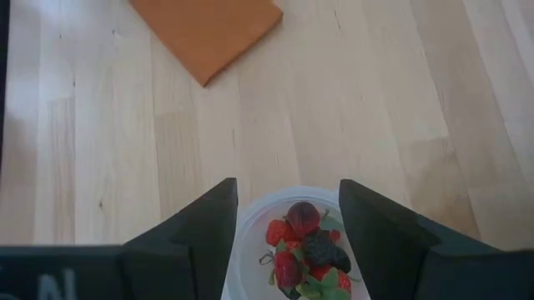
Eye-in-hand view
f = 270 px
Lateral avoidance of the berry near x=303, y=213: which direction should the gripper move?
left
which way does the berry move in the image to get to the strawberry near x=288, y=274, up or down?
down
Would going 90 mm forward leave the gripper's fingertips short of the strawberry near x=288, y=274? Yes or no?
no
